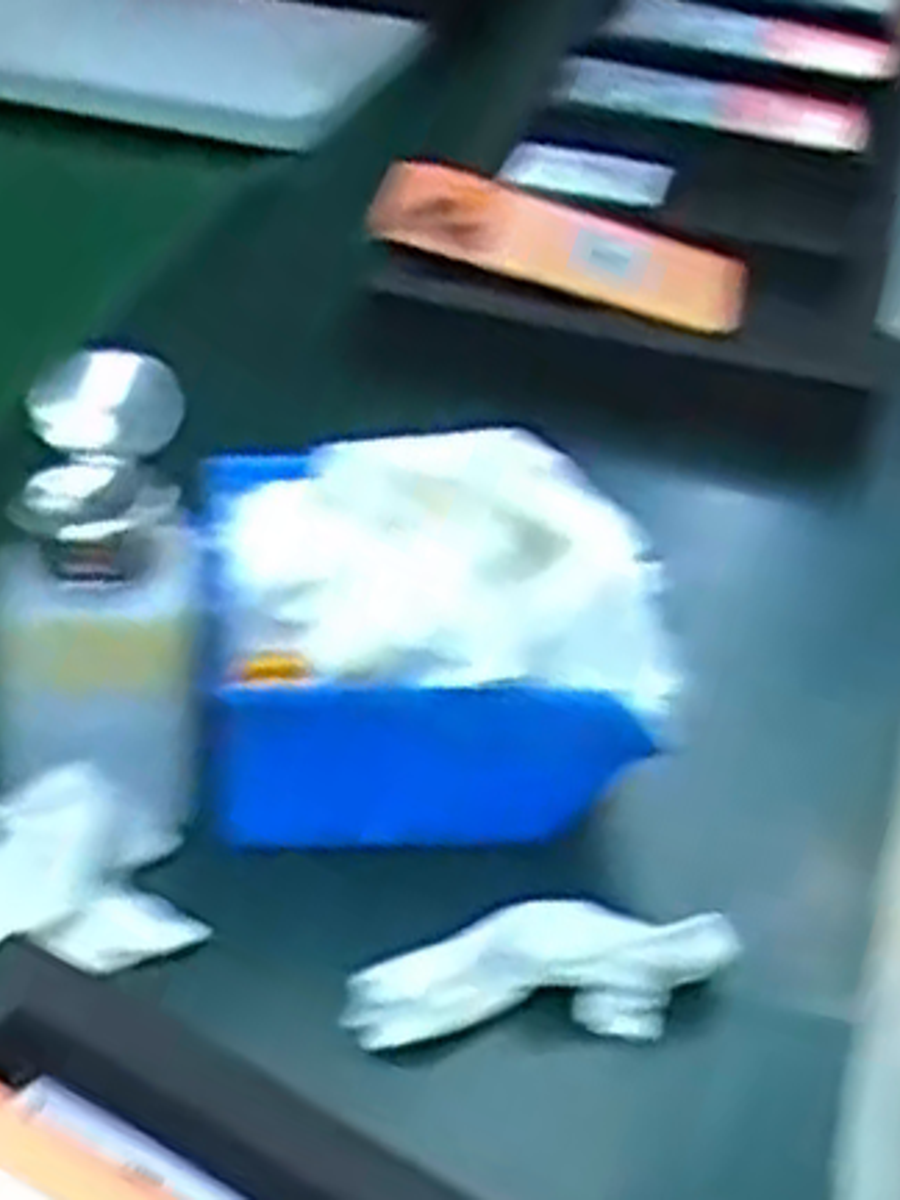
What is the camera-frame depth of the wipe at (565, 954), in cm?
49.4
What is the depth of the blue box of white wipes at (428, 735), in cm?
55.5
